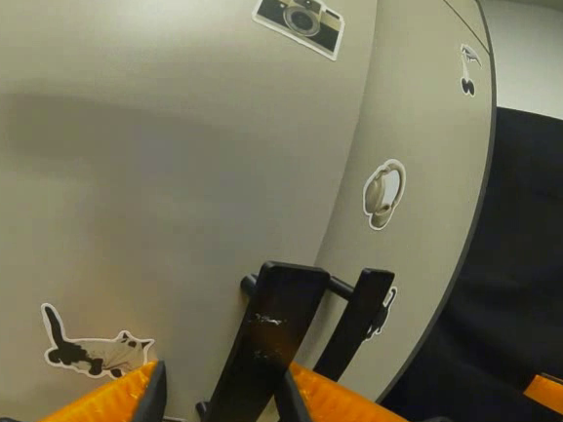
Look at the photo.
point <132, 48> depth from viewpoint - 9.0 centimetres
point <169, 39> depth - 9.6 centimetres
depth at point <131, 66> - 9.1 centimetres
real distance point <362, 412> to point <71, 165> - 14.5 centimetres
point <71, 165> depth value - 8.8 centimetres
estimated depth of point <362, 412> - 8.9 centimetres
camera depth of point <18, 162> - 7.7 centimetres
